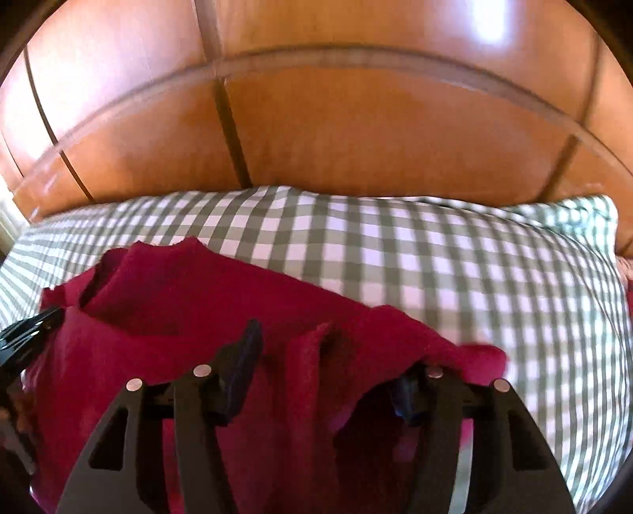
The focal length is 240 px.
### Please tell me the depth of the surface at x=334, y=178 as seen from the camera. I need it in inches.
12 inches

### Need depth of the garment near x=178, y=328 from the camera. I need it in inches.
5 inches

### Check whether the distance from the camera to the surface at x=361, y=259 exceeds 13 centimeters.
yes

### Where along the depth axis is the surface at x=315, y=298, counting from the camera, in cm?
16 centimeters

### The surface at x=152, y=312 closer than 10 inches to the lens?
yes

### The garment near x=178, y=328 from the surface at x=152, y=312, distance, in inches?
1 inch

